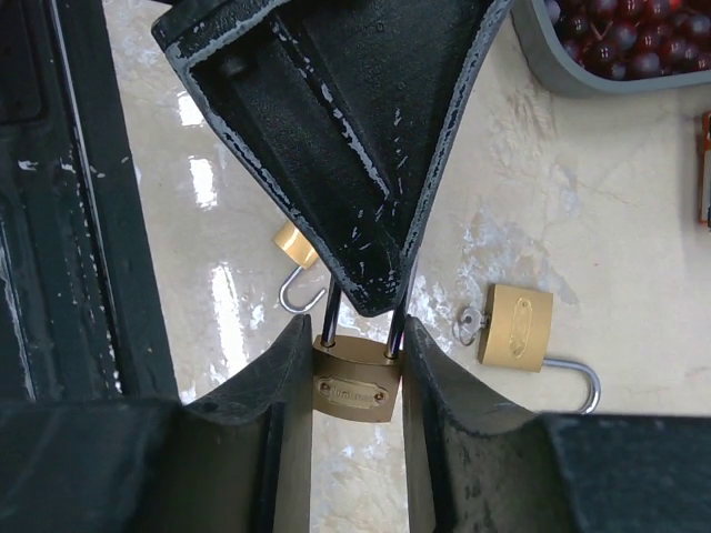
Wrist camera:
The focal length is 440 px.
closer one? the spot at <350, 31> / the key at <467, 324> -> The spot at <350, 31>.
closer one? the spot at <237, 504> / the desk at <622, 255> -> The spot at <237, 504>.
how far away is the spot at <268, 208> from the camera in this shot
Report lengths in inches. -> Around 13.6 inches.
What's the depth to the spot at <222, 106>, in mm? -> Around 93 millimeters.
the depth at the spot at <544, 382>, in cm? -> Around 36.9 centimeters.
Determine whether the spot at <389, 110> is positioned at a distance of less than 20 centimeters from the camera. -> Yep.
